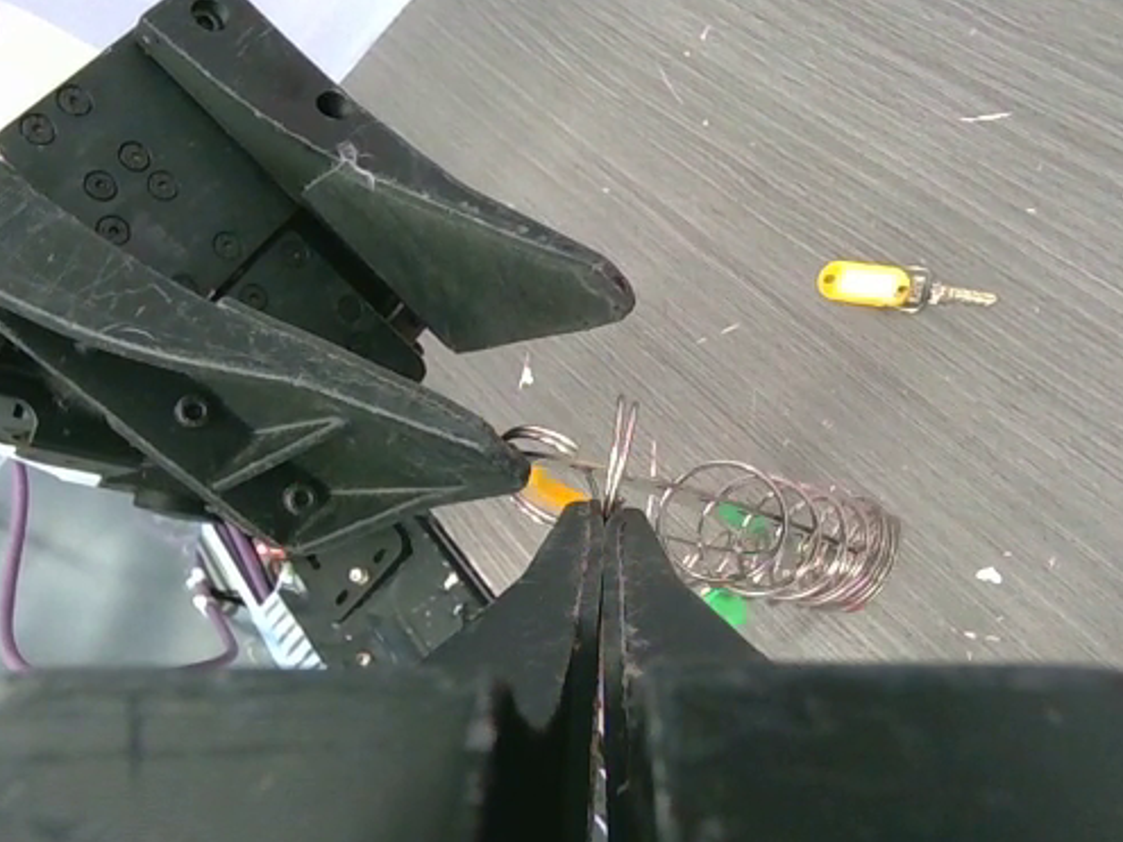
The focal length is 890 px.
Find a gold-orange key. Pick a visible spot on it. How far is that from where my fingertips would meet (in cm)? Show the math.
Where the fingertips would meet: pixel (603, 523), depth ≈ 14.9 cm
Gold-orange key: pixel (847, 282), depth ≈ 46.9 cm
Forward = object depth - fingertip depth = 46.9 - 14.9 = 32.0 cm
Right of the fingertips ≈ 12.4 cm
Down from the fingertips ≈ -8.8 cm
Distance = √(forward² + right² + down²) = √(32.0² + 12.4² + (-8.8)²) = 35.4 cm
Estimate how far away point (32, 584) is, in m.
0.670
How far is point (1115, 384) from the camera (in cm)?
40.7
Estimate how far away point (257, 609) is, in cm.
57.2
